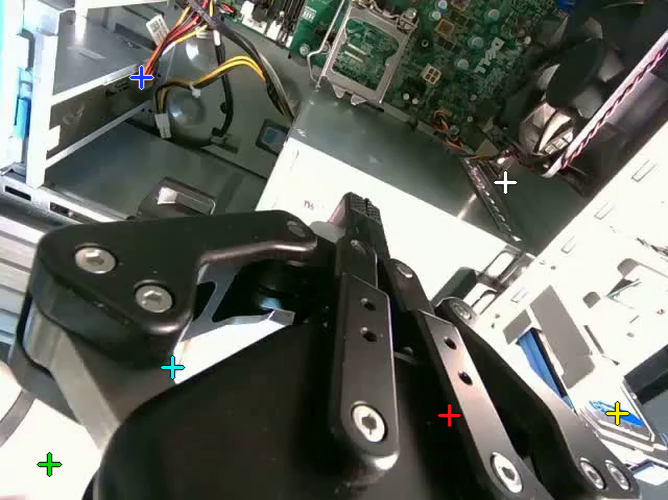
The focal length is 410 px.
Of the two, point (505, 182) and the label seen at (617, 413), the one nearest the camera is point (505, 182).
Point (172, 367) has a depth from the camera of 7.6 centimeters.
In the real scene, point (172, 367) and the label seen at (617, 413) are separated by 41.2 centimeters, point to point.
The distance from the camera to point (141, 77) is 27.1 centimeters.
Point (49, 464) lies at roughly 40.9 centimeters from the camera.
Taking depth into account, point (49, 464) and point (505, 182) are 49.9 centimeters apart.
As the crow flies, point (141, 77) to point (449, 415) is 28.5 centimeters.
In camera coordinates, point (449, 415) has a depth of 7.4 centimeters.
